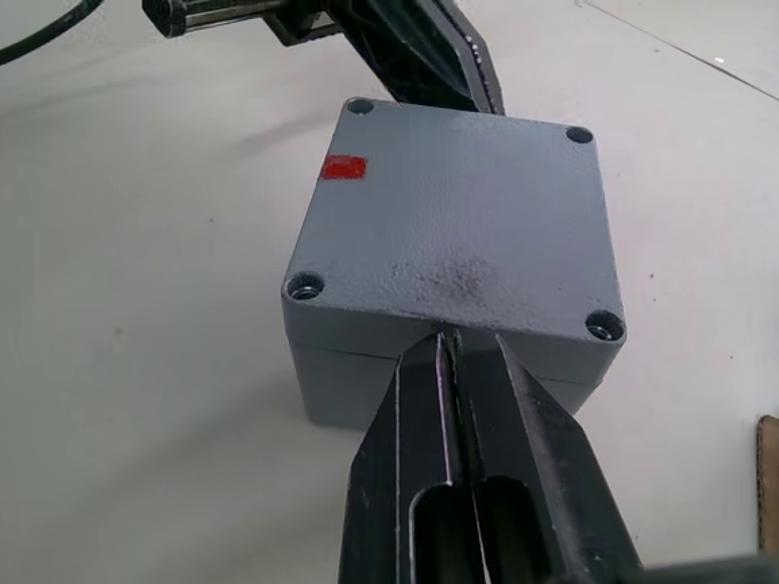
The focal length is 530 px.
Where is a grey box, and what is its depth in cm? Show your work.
Position in the image: (455, 219)
Endpoints: (288, 269), (611, 244)
Apparent span = sqrt((611 - 288)^2 + (269 - 244)^2) = 324 px
Actual span: about 6.9 cm
Distance = focal length * actual span / apparent span = 530 * 6.9 / 324 = 11.3 cm
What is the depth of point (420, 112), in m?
0.139
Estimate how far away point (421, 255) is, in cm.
11.0
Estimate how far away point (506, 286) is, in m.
0.107
